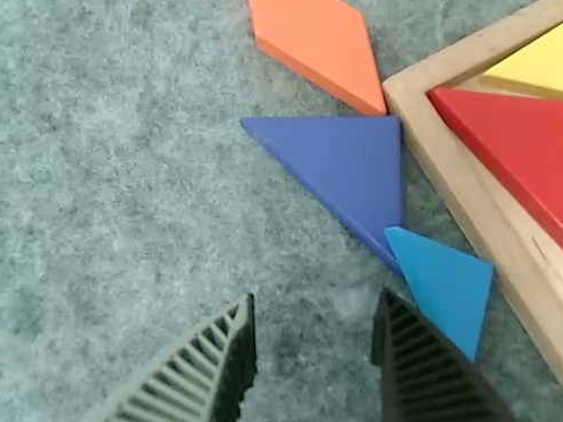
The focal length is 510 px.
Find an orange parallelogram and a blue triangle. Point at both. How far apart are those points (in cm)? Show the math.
Orange parallelogram: at (318, 36), depth ≈ 15.8 cm
Blue triangle: at (443, 283), depth ≈ 13.9 cm
Offset in the image plane ≈ 8.2 cm
Depth offset = 15.8 − 13.9 = 1.9 cm
Total distance = √(offset in the image plane² + depth offset²) = √(8.2² + 1.9²) = 8.4 cm
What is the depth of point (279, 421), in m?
0.141
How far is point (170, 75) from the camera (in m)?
0.162
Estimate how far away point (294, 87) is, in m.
0.161
